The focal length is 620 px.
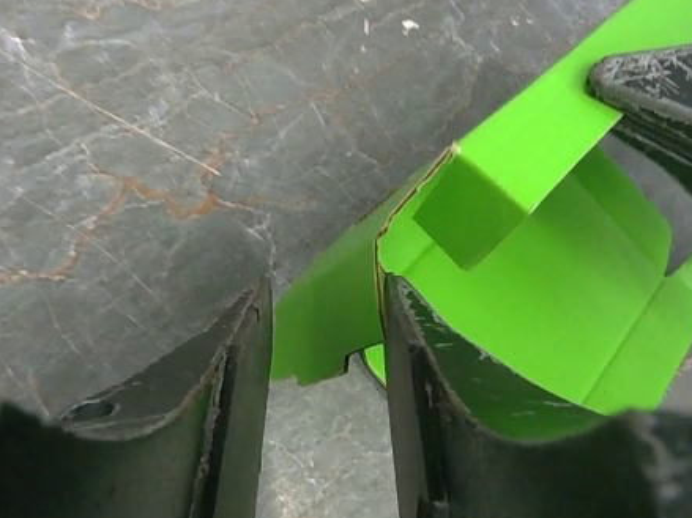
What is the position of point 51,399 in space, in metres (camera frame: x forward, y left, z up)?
(0.166, 0.079, -0.037)

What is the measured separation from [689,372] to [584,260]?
6.5 cm

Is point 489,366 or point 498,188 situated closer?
point 489,366

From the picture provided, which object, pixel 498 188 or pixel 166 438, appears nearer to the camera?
pixel 166 438

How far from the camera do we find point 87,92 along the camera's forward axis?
200mm

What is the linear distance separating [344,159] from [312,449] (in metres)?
0.10

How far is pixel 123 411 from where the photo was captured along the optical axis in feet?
0.25

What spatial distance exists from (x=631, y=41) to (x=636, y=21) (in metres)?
0.01

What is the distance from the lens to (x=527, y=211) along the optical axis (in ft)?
0.44

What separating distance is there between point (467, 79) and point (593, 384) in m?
0.14

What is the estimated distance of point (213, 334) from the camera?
4.31 inches

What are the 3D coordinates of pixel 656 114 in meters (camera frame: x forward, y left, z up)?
(0.154, -0.078, 0.037)

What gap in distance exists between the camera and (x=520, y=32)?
300mm

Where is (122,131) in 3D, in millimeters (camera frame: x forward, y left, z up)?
(200, 74, 42)

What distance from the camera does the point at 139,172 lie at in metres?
0.20

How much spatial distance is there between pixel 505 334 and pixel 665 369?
7.5 cm

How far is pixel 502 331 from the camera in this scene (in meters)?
0.23

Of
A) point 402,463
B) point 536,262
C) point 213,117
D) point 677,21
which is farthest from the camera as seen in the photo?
point 536,262

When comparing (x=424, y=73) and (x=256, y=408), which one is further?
(x=424, y=73)

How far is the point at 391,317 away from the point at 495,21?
0.698 feet

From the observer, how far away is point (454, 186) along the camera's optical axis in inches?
5.57

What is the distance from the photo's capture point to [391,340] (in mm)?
140

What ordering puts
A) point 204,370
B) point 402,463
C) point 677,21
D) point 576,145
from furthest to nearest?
point 677,21 > point 576,145 > point 402,463 > point 204,370
